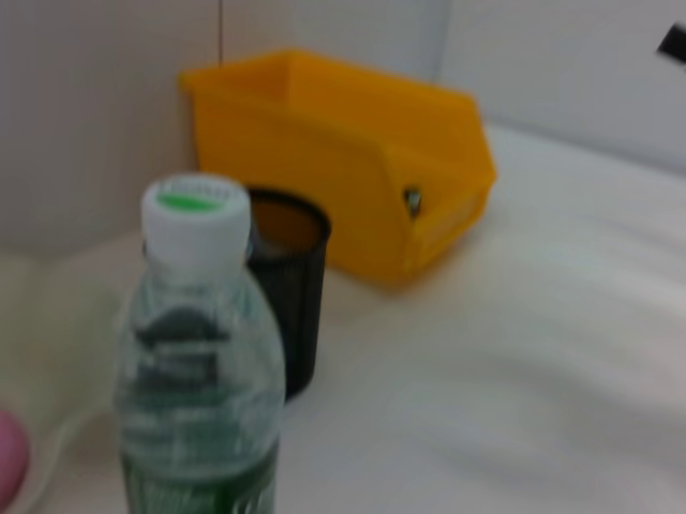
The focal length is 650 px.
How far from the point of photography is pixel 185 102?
51.9 cm

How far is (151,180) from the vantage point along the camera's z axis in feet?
1.71

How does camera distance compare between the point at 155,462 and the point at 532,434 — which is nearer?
the point at 155,462

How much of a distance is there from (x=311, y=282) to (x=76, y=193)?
221 millimetres

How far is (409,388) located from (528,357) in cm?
9.2

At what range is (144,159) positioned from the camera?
50.6cm

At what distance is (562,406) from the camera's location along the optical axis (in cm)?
39.5

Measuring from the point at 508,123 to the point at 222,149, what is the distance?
0.46 m

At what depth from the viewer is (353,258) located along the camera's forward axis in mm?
484

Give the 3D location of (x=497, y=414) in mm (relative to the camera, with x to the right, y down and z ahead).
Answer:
(95, 91, 383)

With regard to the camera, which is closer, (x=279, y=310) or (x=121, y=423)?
(x=121, y=423)

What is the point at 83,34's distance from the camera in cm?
42.4

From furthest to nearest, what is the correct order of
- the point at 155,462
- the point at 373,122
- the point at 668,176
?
the point at 668,176
the point at 373,122
the point at 155,462

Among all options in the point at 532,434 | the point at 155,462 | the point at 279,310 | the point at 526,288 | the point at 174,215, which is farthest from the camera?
the point at 526,288

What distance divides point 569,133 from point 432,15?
221 millimetres

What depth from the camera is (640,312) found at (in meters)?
0.49

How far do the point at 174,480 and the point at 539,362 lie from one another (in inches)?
11.01

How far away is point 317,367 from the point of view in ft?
1.33

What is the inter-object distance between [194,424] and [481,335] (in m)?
0.28

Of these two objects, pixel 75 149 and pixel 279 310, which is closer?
pixel 279 310

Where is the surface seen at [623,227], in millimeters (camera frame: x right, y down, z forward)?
(269, -30, 616)

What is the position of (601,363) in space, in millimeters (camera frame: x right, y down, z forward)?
(176, 69, 435)

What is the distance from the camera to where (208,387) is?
0.21 meters
